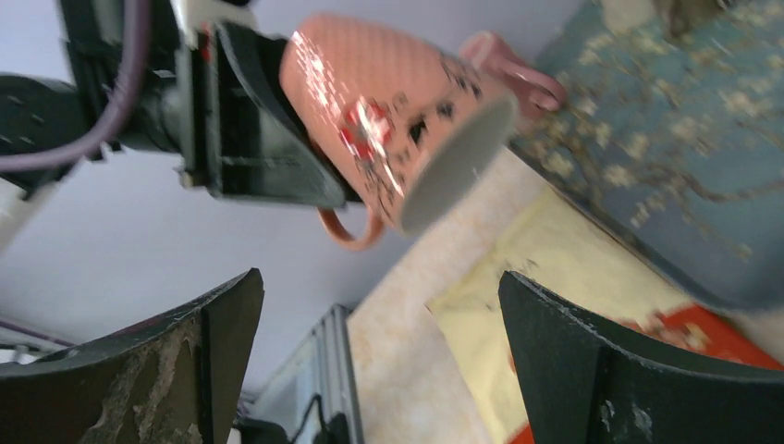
The off-center distance of the mug seen at x=407, y=115 from the gripper centerline is 10 mm right.
Counting only the direction the gripper points, the mug seen at x=407, y=115 is ahead of the jaw tips by 48 mm.
